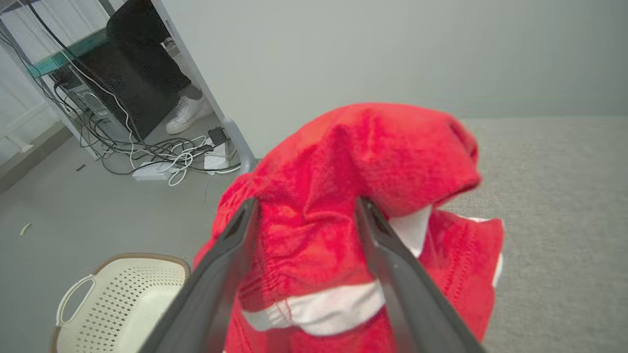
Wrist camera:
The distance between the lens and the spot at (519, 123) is 0.27 m.
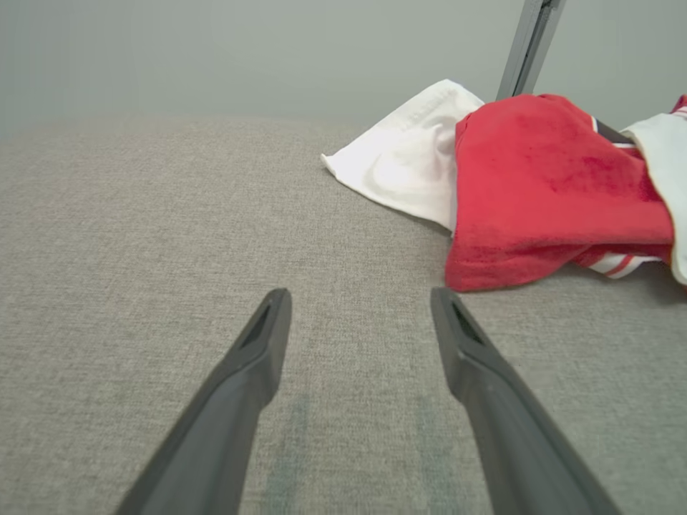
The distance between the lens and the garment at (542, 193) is 0.19 m.
